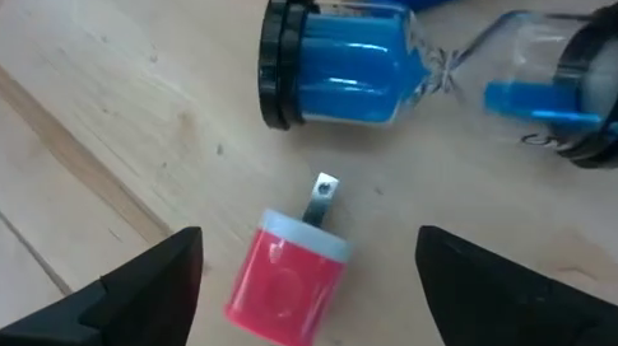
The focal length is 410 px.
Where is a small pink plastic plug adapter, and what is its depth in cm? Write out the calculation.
Location: (288, 281)
Endpoints: (254, 239), (340, 275)
Size in the image = sqrt((340 - 254)^2 + (275 - 239)^2) = 93 px
True size: about 2.7 cm
Distance = focal length * true size / size in the image = 410 * 2.7 / 93 = 11.9 cm
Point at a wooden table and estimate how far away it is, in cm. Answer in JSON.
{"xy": [55, 103], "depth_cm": 17.4}
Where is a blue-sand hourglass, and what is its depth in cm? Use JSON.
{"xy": [450, 59], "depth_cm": 13.9}
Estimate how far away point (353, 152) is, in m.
0.148
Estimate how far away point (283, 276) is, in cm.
11.6
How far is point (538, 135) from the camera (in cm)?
11.8
